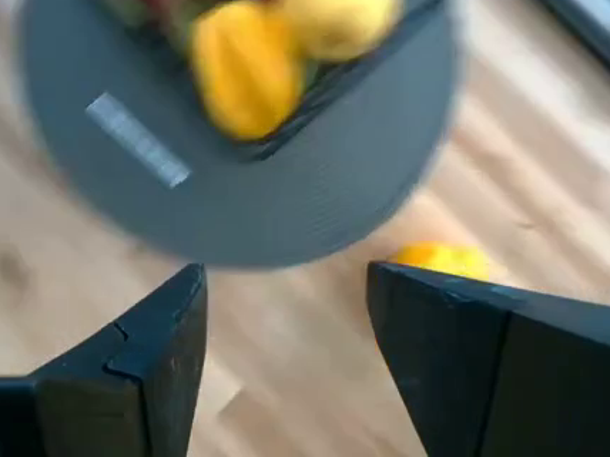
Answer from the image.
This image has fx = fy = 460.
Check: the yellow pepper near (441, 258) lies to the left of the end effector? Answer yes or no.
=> No.
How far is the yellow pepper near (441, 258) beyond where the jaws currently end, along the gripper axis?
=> 19.3cm.
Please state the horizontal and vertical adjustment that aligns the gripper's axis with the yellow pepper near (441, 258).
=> 12.6cm to the right, 9.6cm down.
